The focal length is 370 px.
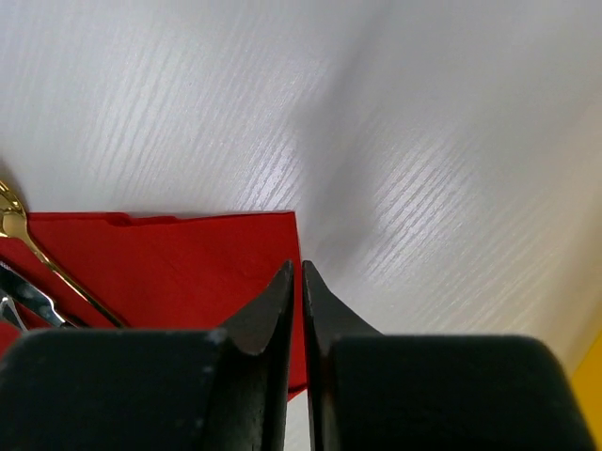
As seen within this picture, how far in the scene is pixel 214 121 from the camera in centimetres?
14.9

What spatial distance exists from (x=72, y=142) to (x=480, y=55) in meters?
0.168

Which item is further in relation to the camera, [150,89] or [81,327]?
[81,327]

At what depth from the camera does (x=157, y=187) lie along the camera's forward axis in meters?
0.163

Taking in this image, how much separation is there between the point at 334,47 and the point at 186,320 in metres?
0.146

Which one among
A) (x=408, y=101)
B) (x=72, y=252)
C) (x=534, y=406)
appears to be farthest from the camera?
(x=72, y=252)

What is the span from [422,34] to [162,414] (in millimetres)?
139

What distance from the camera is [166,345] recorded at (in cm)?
3.4

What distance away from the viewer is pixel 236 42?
5.37 inches

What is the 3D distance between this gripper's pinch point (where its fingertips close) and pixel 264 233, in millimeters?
25

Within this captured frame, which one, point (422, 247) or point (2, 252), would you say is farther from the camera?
point (2, 252)

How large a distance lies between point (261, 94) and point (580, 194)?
131mm

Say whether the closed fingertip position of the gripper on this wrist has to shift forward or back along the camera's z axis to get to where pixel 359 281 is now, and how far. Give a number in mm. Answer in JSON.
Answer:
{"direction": "forward", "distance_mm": 20}

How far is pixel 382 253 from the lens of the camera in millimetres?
162

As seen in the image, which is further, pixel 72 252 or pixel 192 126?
pixel 72 252

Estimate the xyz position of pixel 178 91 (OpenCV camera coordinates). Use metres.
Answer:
(-0.049, -0.053, 0.146)

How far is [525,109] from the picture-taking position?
0.133 meters

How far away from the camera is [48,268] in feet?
0.612

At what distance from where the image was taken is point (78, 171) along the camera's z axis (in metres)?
0.165

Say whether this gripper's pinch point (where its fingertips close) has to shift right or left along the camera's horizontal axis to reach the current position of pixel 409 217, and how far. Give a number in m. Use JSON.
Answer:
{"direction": "right", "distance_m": 0.048}

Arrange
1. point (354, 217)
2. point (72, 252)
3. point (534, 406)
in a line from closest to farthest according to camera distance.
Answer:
point (534, 406) → point (354, 217) → point (72, 252)

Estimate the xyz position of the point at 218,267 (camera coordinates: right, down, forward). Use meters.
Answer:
(-0.039, 0.020, 0.174)

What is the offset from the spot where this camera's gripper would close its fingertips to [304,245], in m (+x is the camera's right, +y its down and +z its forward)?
(0.004, -0.009, 0.016)

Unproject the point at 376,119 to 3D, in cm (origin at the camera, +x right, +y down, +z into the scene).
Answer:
(2.8, -4.0, 14.1)

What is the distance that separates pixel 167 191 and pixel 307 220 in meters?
0.063

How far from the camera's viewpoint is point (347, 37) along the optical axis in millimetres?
131
